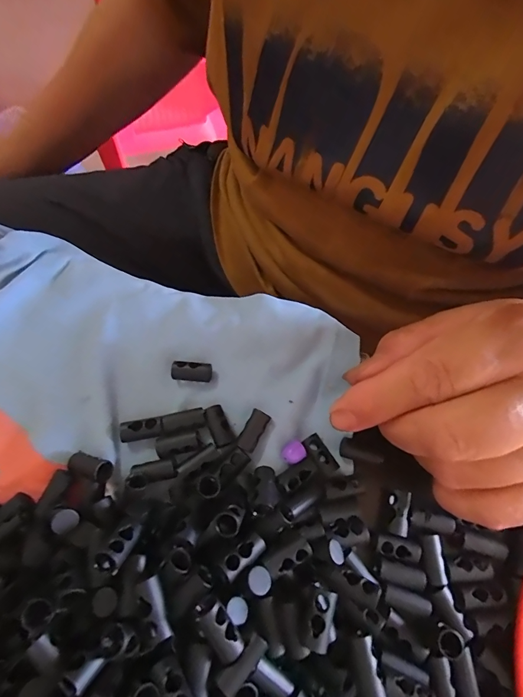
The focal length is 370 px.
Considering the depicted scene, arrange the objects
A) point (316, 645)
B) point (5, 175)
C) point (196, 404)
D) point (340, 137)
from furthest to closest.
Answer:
point (5, 175) > point (340, 137) > point (196, 404) > point (316, 645)

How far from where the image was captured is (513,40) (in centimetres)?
14.2

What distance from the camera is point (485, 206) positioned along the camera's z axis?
0.179 metres

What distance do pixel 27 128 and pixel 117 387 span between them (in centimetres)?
30.6

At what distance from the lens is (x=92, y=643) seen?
0.115 metres

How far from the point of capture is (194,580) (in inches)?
4.91

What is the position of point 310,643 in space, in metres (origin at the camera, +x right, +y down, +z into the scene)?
(0.016, 0.097, 0.121)

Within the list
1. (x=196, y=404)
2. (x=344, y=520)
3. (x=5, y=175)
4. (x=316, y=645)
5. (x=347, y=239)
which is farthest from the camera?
(x=5, y=175)

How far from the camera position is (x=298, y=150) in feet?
0.685

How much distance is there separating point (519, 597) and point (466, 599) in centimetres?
2.0

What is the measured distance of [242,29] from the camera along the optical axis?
193mm

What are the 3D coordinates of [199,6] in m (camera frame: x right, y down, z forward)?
(-0.043, -0.240, 0.257)

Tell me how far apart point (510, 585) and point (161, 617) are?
13.3 cm

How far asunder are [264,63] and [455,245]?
0.141 metres

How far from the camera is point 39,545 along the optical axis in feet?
0.432

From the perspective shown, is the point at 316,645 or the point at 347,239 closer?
the point at 316,645

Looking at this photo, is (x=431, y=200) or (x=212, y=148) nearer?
(x=431, y=200)

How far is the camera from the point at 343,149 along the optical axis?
19.7 cm

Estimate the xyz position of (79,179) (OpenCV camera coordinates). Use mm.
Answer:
(-163, -152, 329)

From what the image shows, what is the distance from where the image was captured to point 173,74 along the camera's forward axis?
36.6 cm

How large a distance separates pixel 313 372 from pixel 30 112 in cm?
35.0

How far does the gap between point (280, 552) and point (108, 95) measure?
40.8cm

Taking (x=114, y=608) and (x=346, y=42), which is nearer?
(x=114, y=608)
